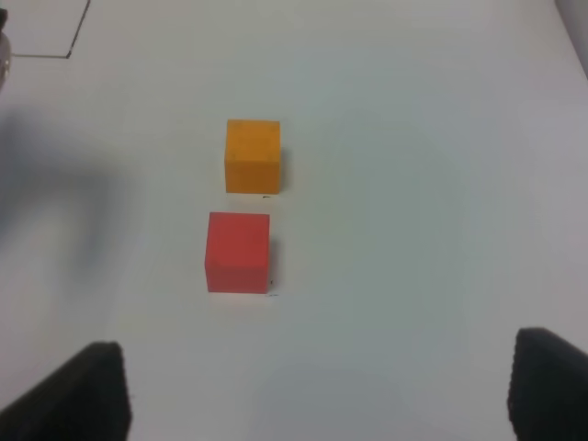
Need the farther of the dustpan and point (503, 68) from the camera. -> This photo doesn't show any dustpan.
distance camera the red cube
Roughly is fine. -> 36 cm
